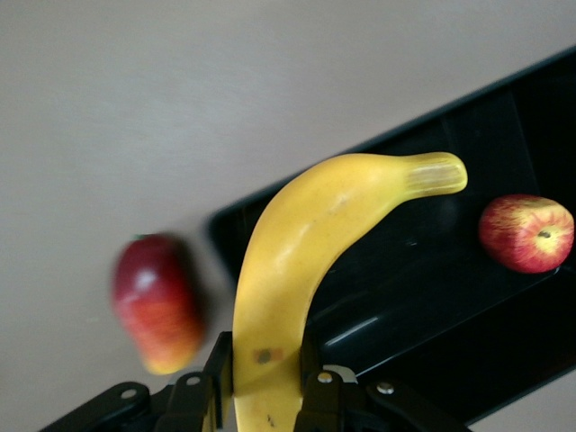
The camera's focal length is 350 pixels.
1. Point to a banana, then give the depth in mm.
(306, 261), 140 mm
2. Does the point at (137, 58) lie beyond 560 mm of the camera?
No.
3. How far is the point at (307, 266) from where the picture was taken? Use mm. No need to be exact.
140 mm.
